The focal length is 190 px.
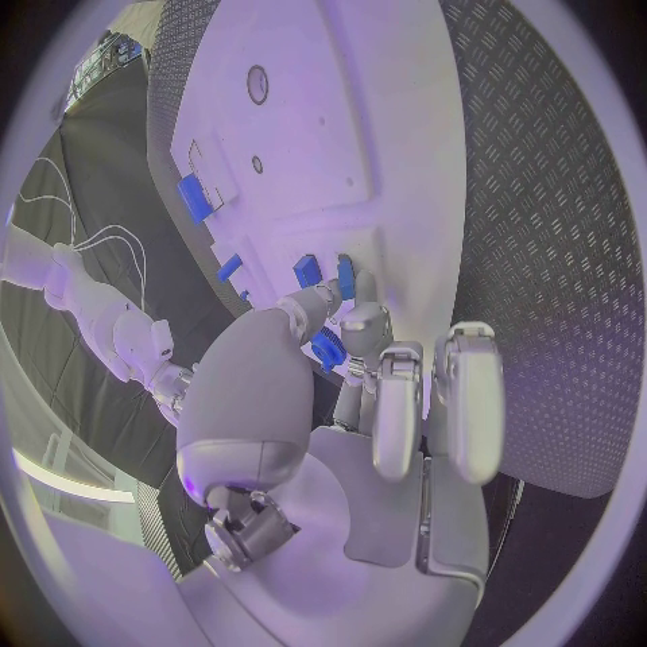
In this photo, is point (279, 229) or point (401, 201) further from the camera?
point (279, 229)

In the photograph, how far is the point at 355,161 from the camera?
0.270 feet

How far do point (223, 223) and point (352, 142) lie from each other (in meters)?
0.23

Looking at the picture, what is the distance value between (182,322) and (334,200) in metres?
1.13

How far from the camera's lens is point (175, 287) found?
837mm

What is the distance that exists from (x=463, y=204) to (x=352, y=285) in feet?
0.25

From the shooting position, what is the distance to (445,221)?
0.255ft

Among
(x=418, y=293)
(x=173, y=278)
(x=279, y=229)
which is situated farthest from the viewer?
(x=173, y=278)

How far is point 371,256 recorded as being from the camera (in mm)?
116

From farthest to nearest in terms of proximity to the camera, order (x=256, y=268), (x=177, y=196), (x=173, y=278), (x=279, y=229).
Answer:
(x=173, y=278) > (x=177, y=196) > (x=256, y=268) > (x=279, y=229)

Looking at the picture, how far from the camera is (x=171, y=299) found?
826 millimetres

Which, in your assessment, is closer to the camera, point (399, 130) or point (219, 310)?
point (399, 130)

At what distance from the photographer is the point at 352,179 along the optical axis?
90 mm

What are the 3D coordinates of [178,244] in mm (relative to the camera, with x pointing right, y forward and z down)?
(-863, 825, -376)

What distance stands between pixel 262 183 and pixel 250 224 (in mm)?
65

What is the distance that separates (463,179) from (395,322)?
101 mm

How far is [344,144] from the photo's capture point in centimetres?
7.9

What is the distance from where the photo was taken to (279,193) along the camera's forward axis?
0.416 ft

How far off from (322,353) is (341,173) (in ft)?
0.55

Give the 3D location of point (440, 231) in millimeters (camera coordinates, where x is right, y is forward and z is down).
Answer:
(61, 83, -40)

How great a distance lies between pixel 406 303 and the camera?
12.8 centimetres

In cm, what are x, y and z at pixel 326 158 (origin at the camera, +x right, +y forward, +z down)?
(0.0, 8.9, -7.7)
